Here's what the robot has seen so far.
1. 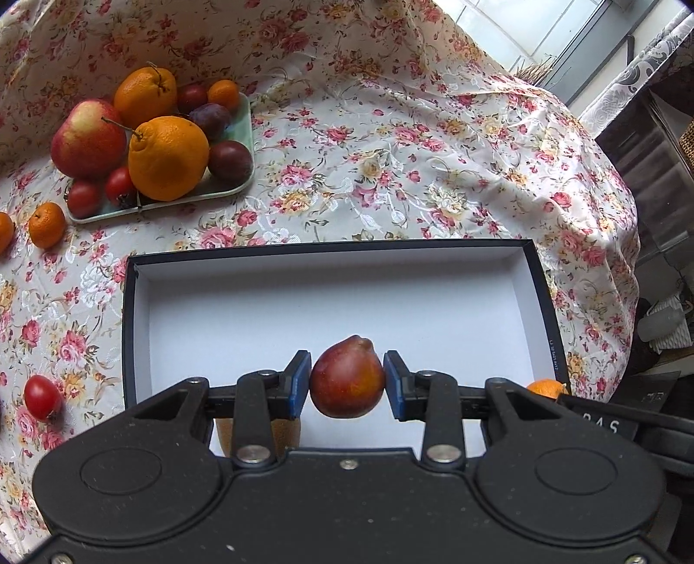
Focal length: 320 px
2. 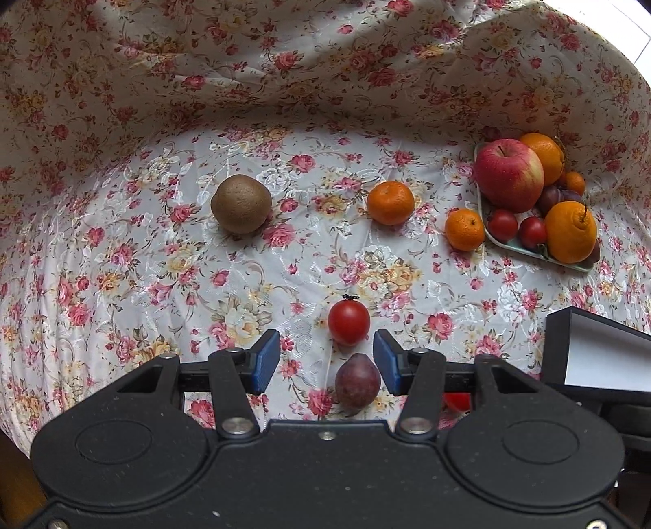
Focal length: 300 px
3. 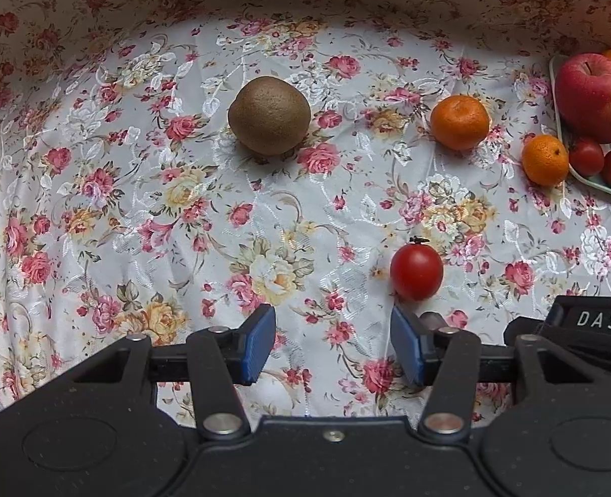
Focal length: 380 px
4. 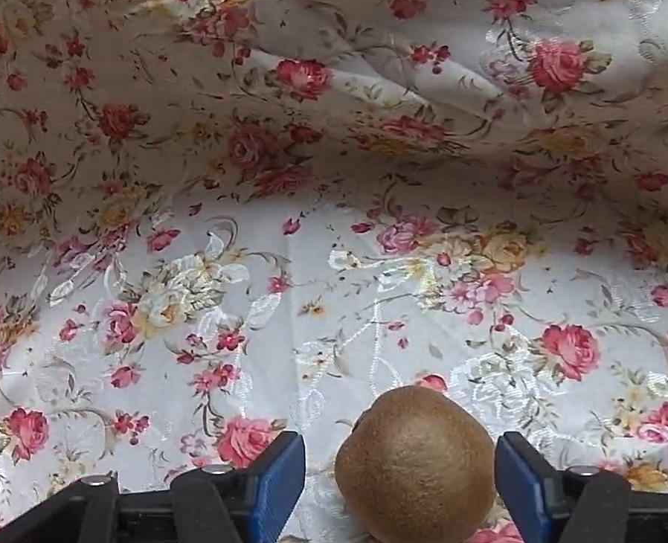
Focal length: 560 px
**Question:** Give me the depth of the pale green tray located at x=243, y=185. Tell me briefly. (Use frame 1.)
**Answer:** Depth: 25.0 cm.

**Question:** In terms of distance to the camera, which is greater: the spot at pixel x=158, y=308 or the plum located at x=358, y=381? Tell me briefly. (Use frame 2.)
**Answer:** the spot at pixel x=158, y=308

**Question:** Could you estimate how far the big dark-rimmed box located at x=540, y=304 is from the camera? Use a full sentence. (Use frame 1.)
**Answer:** The camera is 25.2 cm from the big dark-rimmed box located at x=540, y=304.

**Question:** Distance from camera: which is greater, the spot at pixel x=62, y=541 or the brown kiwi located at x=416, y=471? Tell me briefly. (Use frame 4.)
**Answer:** The brown kiwi located at x=416, y=471 is deeper.

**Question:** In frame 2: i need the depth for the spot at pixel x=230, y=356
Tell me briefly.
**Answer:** Roughly 9.5 cm from the viewpoint.

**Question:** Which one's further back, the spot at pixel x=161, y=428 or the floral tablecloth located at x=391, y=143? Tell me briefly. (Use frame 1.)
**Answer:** Looks like the floral tablecloth located at x=391, y=143.

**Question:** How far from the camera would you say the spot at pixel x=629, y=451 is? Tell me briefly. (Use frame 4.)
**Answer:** The camera is 17.7 cm from the spot at pixel x=629, y=451.

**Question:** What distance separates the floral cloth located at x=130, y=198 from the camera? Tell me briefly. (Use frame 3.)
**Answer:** I'd estimate 24.9 cm.

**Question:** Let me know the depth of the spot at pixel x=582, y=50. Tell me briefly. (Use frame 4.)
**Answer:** It's about 18.5 cm away.

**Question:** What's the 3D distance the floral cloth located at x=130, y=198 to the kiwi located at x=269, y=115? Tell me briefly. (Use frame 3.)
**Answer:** ~11.7 cm

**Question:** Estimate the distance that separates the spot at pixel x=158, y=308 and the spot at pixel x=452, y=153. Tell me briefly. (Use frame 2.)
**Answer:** It comes to 35.1 cm.

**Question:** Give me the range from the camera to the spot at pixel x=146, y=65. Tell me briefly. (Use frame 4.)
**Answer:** The camera is 25.3 cm from the spot at pixel x=146, y=65.

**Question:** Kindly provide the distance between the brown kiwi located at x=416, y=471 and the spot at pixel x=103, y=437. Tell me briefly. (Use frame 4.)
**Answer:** approx 14.3 cm

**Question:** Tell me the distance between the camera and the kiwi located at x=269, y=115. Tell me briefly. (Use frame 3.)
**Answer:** 22.1 cm.

